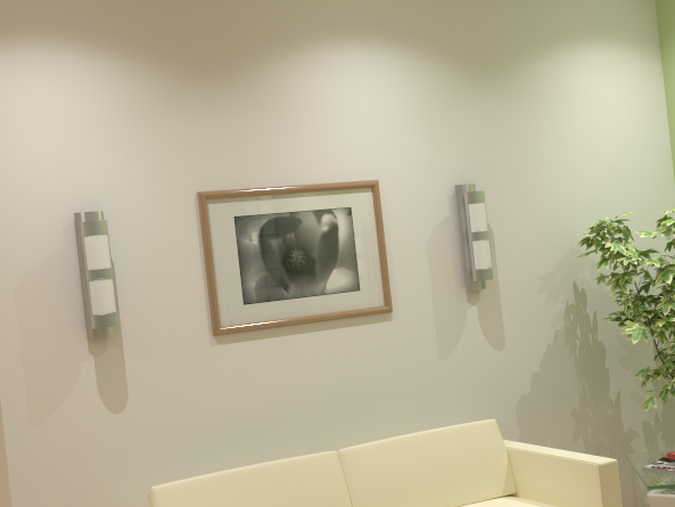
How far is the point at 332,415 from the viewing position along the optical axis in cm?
512

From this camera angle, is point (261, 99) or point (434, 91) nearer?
point (261, 99)

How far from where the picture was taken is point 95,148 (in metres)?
4.66

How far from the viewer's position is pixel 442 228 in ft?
18.0

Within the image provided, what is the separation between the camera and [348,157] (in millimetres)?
5253

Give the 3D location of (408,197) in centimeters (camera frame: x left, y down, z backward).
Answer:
(-38, -30, -540)

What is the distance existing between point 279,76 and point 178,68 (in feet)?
1.74

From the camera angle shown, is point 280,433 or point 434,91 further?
point 434,91

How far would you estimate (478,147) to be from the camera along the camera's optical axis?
5.62m

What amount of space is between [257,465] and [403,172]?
5.79 feet

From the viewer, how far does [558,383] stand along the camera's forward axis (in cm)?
577

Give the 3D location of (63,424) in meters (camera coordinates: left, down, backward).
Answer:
(1.24, 0.77, -4.52)

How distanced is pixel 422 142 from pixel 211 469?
2.05m

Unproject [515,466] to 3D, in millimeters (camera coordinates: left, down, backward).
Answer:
(-899, 1079, -5103)

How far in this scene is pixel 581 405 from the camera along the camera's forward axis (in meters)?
5.84

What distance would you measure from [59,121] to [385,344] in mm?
1983

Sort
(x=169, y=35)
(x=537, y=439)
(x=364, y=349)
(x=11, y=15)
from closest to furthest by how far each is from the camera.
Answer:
1. (x=11, y=15)
2. (x=169, y=35)
3. (x=364, y=349)
4. (x=537, y=439)

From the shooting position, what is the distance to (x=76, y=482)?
14.8ft

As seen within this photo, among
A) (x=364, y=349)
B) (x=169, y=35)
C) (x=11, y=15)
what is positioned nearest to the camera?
(x=11, y=15)

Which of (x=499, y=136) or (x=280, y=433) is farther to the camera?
(x=499, y=136)

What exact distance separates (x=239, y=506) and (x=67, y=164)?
1.73 metres

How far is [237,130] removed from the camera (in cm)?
498

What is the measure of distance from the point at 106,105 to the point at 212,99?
0.52 m
